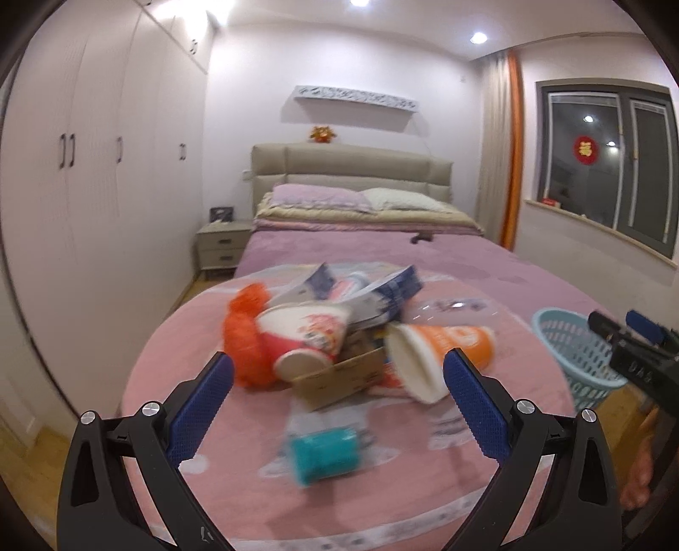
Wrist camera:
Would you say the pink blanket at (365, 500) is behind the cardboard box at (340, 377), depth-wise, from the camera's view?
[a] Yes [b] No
[b]
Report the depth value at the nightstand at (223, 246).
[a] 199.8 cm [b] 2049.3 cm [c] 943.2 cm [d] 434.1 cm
[a]
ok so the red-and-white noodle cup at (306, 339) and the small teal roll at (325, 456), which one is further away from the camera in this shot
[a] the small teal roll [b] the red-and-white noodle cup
[b]
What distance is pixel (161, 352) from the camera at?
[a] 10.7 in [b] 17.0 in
[a]
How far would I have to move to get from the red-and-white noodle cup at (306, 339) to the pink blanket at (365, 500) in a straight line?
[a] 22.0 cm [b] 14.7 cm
[b]
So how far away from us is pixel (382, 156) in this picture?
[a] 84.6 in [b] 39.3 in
[a]
